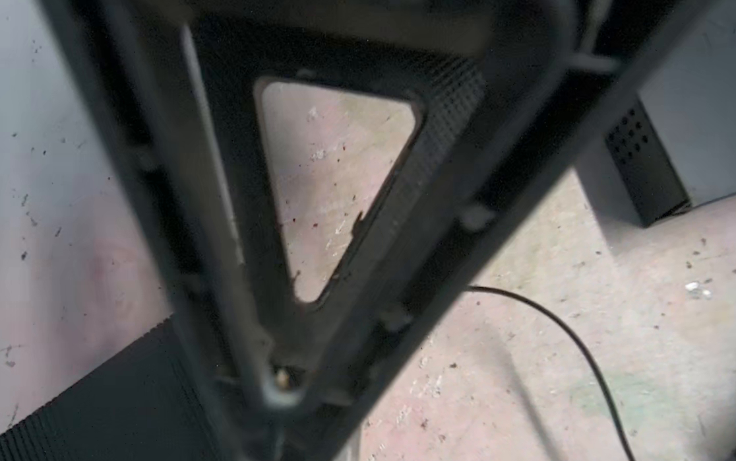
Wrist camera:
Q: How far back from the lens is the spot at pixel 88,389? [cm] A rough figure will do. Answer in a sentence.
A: The estimated depth of the spot at pixel 88,389 from the camera is 15 centimeters.
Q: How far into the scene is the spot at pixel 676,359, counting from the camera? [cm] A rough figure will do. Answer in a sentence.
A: The range from the camera to the spot at pixel 676,359 is 17 centimeters.
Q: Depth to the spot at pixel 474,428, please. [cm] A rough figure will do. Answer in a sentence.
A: The spot at pixel 474,428 lies at roughly 16 centimeters from the camera.
